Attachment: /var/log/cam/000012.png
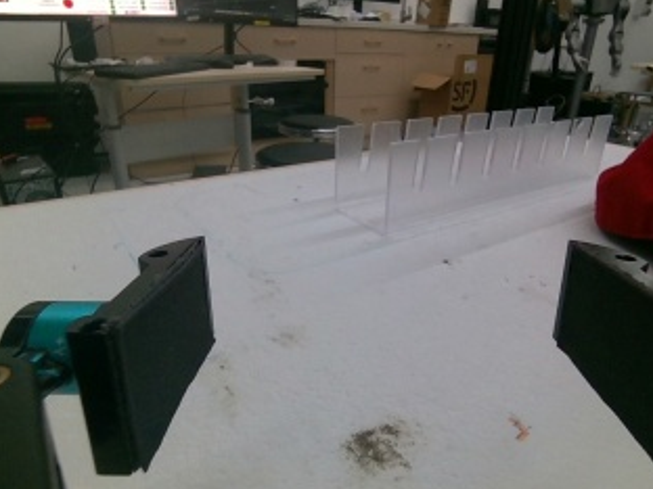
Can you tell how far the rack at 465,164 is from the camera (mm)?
355
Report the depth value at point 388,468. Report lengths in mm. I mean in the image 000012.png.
155
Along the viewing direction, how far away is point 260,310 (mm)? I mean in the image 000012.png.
244
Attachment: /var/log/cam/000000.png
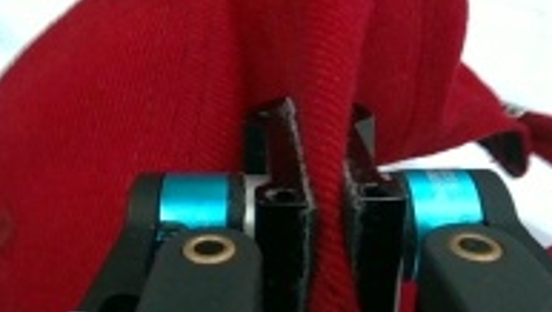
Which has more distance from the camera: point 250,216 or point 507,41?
point 507,41
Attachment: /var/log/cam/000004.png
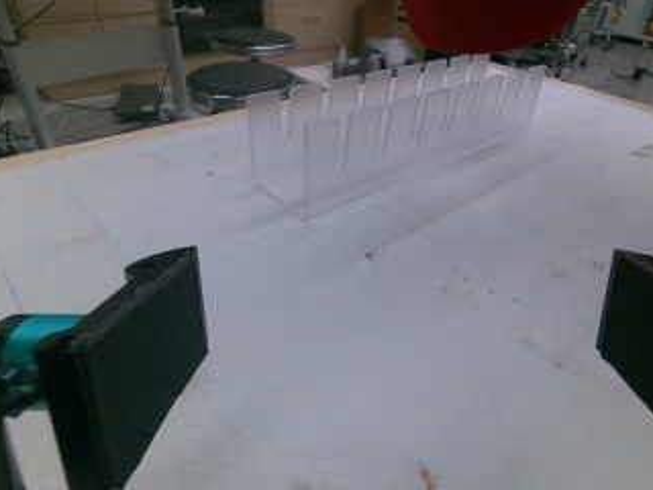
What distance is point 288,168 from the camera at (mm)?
346
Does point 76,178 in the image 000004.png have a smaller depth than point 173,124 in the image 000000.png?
No
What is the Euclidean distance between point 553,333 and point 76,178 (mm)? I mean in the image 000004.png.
343
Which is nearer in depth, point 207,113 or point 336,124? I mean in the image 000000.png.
point 336,124
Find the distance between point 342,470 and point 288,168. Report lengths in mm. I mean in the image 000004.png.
233
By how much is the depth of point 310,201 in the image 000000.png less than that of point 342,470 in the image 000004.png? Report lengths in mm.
84
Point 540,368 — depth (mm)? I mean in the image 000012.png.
203
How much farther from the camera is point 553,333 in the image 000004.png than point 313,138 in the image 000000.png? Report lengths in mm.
130
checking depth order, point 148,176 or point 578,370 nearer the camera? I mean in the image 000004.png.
point 578,370
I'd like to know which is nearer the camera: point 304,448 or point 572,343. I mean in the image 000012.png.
point 572,343
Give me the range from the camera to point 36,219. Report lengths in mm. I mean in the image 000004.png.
299
